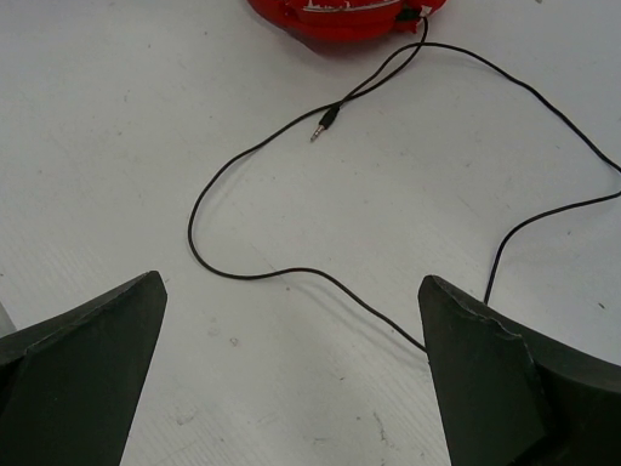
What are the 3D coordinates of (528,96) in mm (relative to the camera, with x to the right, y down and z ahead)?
(168, -106, 365)

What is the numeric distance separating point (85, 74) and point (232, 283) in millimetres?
229

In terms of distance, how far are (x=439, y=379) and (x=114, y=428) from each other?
0.08 meters

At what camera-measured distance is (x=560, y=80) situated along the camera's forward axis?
1.213ft

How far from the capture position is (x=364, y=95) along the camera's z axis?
0.37m

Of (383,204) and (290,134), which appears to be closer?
(383,204)

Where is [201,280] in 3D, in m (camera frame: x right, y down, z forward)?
(-0.073, 0.032, 0.318)

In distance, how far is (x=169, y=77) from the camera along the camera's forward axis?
39.0cm

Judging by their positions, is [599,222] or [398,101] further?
[398,101]

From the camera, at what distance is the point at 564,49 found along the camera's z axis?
0.38 meters

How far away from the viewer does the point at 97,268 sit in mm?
326

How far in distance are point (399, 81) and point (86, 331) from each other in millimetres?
332

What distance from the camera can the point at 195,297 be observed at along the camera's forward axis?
1.030ft

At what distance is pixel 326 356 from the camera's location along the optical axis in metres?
0.29

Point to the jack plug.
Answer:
[323,123]

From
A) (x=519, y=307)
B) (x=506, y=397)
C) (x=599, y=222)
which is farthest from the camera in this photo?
(x=599, y=222)

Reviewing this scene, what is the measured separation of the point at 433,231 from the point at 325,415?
14.0 cm

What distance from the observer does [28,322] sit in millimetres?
313

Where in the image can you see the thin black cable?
(192, 240)
